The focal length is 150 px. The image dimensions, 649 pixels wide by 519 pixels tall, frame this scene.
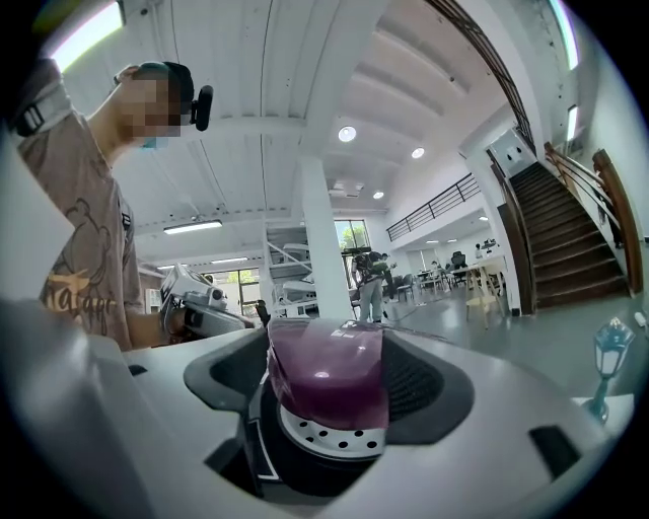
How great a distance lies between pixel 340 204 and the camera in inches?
293.47

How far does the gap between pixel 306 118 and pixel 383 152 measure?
19.825ft

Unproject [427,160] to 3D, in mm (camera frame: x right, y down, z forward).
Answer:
(4599, -4302, 5391)

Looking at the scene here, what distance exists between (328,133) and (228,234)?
3515 mm

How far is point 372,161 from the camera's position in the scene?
19.842ft

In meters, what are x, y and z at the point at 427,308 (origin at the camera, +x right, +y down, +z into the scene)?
(2.282, 1.134, 2.919)

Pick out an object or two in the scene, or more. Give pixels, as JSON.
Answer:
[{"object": "perforated inner plate", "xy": [326, 432]}]

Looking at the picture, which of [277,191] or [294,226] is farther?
[277,191]

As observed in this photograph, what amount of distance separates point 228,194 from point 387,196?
807.1cm

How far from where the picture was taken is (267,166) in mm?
1948

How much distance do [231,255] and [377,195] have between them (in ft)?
24.207

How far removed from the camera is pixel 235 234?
3777mm

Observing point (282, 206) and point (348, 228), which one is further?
point (348, 228)

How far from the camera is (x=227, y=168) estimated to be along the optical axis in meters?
1.772

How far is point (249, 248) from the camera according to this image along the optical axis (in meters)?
4.645

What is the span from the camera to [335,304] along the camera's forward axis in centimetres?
133.6

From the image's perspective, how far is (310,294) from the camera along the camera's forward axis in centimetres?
160.1

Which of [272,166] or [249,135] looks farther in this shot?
[272,166]
